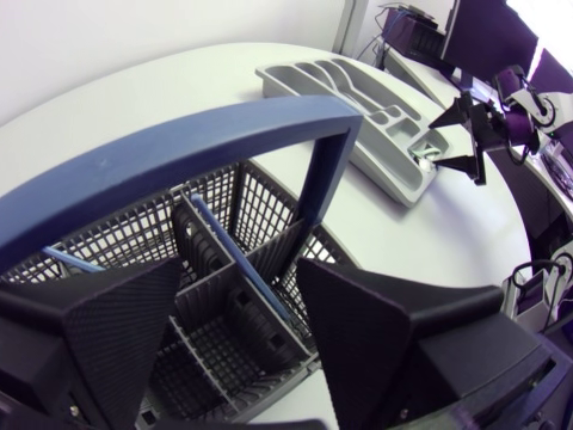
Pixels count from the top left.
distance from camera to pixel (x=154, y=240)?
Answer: 20.3 centimetres
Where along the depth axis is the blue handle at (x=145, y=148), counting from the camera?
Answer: 5.4 centimetres
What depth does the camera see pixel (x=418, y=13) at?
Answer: 88.8 centimetres
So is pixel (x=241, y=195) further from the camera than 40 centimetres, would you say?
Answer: no
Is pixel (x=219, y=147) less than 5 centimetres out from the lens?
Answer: no
